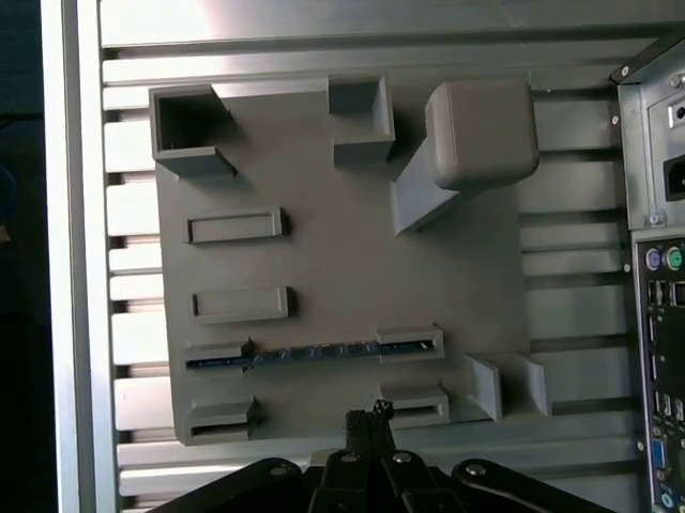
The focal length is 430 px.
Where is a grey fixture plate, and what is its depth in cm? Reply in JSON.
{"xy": [358, 280], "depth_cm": 25.5}
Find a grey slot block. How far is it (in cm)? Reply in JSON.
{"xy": [241, 223], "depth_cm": 24.6}
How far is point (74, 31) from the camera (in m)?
0.265
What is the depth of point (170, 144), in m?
0.232
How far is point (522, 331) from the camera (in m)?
0.257
